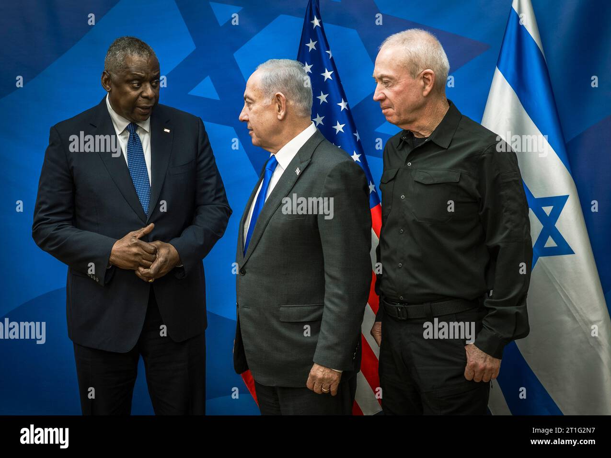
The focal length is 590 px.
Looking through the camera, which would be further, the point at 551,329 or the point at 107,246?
the point at 551,329

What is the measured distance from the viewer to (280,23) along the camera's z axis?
3.45m

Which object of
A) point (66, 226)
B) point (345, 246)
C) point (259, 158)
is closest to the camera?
point (345, 246)

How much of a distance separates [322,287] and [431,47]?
0.99 metres

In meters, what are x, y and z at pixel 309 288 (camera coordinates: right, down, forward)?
(0.02, 0.21, 2.11)

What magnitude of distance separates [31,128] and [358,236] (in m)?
2.39

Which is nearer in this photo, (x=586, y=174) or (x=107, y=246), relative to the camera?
(x=107, y=246)

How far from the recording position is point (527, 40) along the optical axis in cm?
304

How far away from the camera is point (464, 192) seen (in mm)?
2103

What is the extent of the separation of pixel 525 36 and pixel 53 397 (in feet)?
11.2

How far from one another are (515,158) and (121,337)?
66.3 inches

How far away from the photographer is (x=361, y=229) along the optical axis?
2060 millimetres

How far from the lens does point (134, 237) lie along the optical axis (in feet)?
7.67

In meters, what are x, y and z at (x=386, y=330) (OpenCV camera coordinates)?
(0.32, 0.40, 2.30)

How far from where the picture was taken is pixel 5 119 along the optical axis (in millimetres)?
3487

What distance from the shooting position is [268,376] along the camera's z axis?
2157mm

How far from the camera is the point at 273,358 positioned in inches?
83.9

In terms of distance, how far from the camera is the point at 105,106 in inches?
100

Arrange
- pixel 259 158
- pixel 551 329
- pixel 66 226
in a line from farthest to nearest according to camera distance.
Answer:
1. pixel 259 158
2. pixel 551 329
3. pixel 66 226

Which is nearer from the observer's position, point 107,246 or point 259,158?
point 107,246

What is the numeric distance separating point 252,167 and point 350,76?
0.79 meters

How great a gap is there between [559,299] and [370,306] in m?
0.95

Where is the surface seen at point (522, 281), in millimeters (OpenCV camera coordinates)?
(757, 185, 2050)
